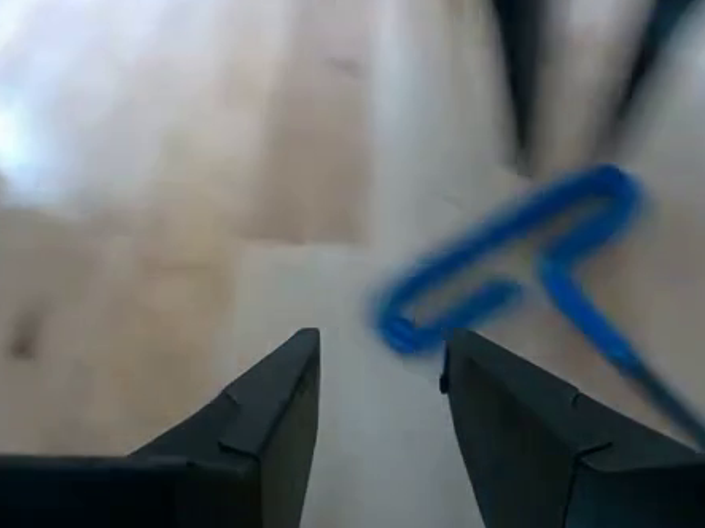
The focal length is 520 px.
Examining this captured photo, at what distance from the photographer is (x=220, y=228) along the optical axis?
189mm

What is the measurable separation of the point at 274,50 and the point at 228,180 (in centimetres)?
8.3

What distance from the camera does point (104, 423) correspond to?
0.153m

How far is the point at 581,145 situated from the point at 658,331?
0.078m

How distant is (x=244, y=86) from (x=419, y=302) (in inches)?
5.35

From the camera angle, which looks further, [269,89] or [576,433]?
[269,89]

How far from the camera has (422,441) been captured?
141 mm

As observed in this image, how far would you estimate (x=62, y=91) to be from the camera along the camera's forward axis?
0.246 m

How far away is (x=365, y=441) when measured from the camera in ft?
0.470

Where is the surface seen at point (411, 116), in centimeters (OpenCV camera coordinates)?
(2.4, -6.0, 21.2)

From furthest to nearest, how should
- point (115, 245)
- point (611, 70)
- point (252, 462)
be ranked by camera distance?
point (611, 70), point (115, 245), point (252, 462)

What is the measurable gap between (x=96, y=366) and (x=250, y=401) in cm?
11.6

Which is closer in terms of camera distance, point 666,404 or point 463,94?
point 666,404

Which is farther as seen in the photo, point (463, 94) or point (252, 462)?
point (463, 94)

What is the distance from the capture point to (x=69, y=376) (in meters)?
0.162

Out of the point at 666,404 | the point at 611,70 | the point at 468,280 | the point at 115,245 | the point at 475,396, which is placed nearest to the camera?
the point at 475,396

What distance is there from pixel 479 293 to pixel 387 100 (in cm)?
9.9

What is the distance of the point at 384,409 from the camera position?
14.7cm

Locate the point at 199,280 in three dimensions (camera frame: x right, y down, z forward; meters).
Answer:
(-0.053, 0.006, 0.177)

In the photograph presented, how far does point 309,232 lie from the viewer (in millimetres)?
184

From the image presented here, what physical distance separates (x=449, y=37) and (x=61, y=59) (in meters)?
0.197

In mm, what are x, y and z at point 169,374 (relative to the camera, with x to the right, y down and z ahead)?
(-57, 34, 159)

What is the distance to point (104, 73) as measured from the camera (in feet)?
0.820
